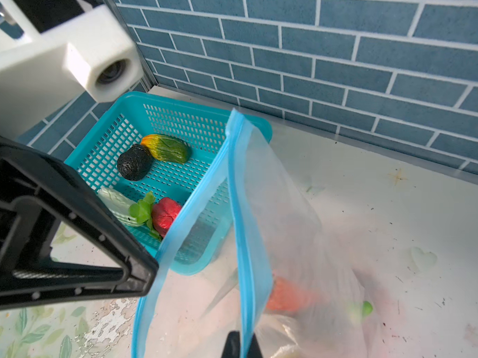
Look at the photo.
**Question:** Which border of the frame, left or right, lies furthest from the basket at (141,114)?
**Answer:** Right

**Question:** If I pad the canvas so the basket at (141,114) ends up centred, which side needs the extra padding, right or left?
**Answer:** Left

